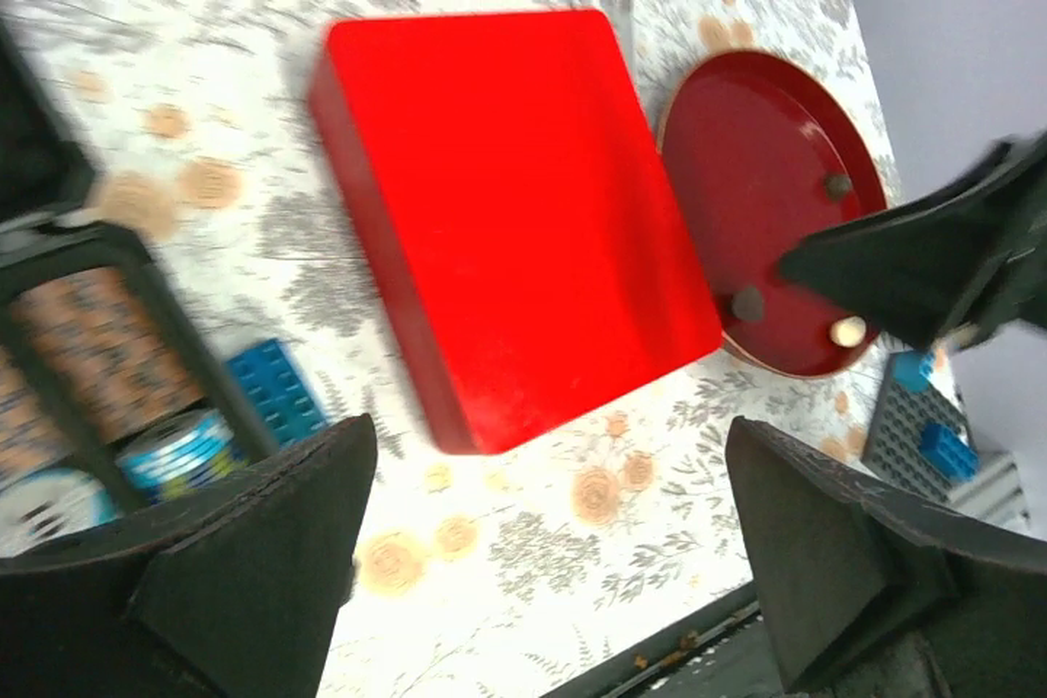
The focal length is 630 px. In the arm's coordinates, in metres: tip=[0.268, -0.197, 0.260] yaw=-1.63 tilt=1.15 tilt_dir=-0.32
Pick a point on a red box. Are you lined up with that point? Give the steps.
Red box: pixel (524, 204)
Where the gripper would land if lowered straight down: (339, 463)
Error right in the image ~ 0.079 m
Error up in the image ~ 0.150 m
Image right, in the arm's axes = (cos(yaw), sin(yaw)) = (cos(-1.63), sin(-1.63)) = (-0.059, -0.998)
Image up, in the arm's axes = (-sin(yaw), cos(yaw)) = (0.998, -0.059)
Move = error right * image right + error up * image up = 0.079 * (-0.059, -0.998) + 0.150 * (0.998, -0.059) = (0.145, -0.088) m
Target = tip + move = (0.268, -0.197) + (0.145, -0.088) = (0.413, -0.285) m
Distance to move = sqrt(0.145**2 + (-0.088)**2) = 0.170 m
Lined up (within 0.02 m)? 0.170 >= 0.02, so no
